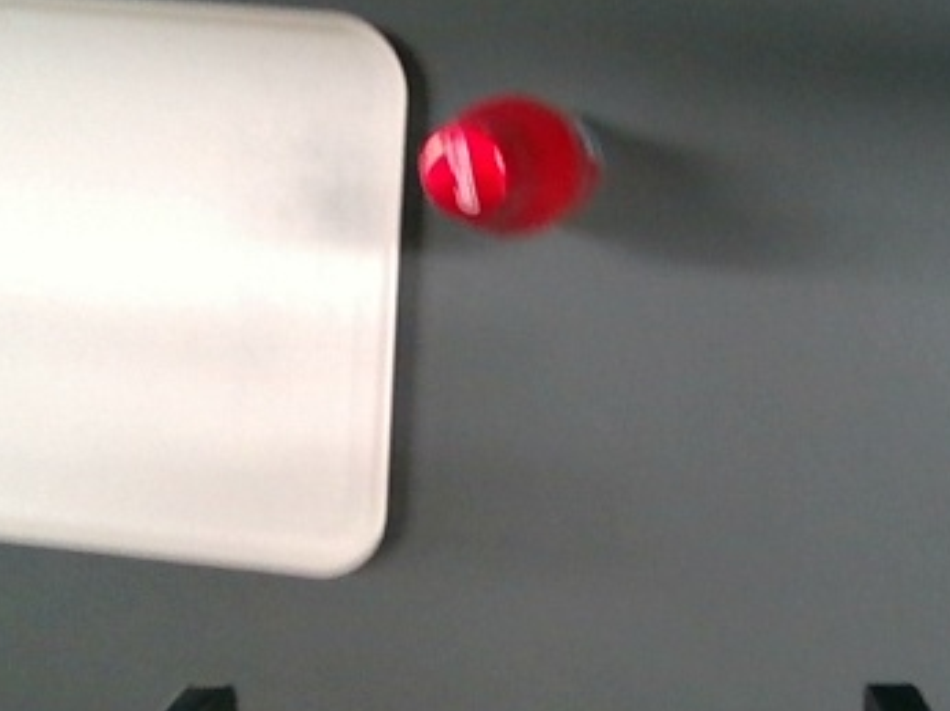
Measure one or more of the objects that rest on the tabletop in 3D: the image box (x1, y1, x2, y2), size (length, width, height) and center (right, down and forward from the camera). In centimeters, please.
- red bottle: [417, 96, 601, 233]; [4.7, 4.2, 17.5]; [2.3, -7.3, 40.2] cm

